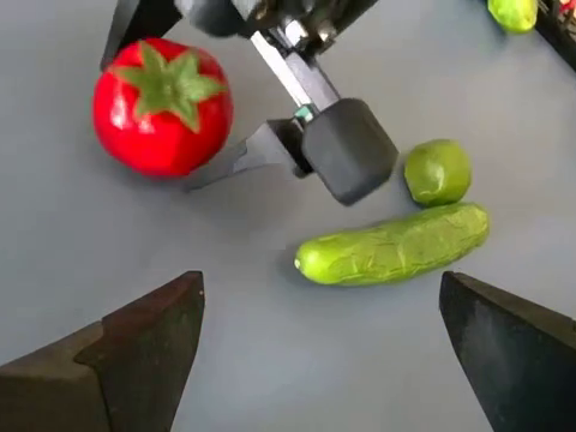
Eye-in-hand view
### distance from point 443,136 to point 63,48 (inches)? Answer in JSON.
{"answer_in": 12.0}

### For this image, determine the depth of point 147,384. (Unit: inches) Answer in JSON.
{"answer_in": 2.9}

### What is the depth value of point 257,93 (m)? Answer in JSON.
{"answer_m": 0.279}

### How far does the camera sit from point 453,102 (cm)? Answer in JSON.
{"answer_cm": 38.1}

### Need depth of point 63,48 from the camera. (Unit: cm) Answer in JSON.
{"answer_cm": 22.8}

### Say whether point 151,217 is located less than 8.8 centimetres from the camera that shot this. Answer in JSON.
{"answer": false}

